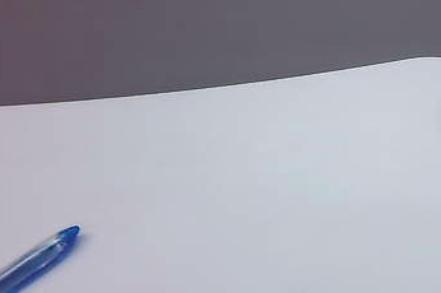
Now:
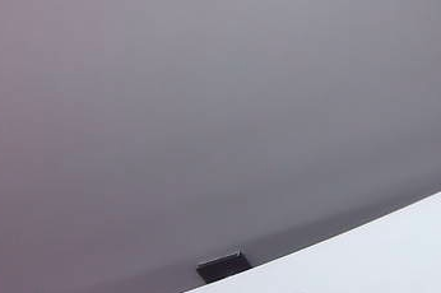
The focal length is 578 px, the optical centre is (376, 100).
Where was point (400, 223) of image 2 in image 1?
[334, 83]
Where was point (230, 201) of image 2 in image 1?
[151, 43]
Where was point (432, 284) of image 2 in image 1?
[354, 145]
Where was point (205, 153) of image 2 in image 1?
out of view
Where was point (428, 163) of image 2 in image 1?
[371, 55]
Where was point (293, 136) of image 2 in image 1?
out of view
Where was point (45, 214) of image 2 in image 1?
out of view
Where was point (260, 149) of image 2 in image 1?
out of view
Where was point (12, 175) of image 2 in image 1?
out of view
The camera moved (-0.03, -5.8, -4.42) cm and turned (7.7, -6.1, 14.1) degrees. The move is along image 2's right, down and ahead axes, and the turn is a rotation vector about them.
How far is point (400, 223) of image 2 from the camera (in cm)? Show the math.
Same point in image 1: (334, 83)
Lens distortion: small
With the camera's turn undone = (334, 83) rotated by (-7.7, 6.1, -14.1) degrees = (402, 163)
Shift in y = 163 − 223 = -60 px
Pixels from centre = 163 − 100 = 63 px
Depth = (focal length × move down − pixels from centre × move ahead) ÷ shift = (578 × (-5.8) − 63 × (-4.42)) ÷ (-60) = (-3352.4 − (-278.46)) ÷ (-60) = -3073.94 ÷ (-60) = 51.2 cm
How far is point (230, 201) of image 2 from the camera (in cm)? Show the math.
Same point in image 1: (151, 43)
Lens distortion: small
With the camera's turn undone = (151, 43) rotated by (-7.7, 6.1, -14.1) degrees = (221, 168)
Shift in y = 168 − 201 = -33 px
Pixels from centre = 168 − 100 = 68 px
Depth = (focal length × move down − pixels from centre × move ahead) ÷ shift = (578 × (-5.8) − 68 × (-4.42)) ÷ (-33) = (-3352.4 − (-300.56)) ÷ (-33) = -3051.84 ÷ (-33) = 92.5 cm
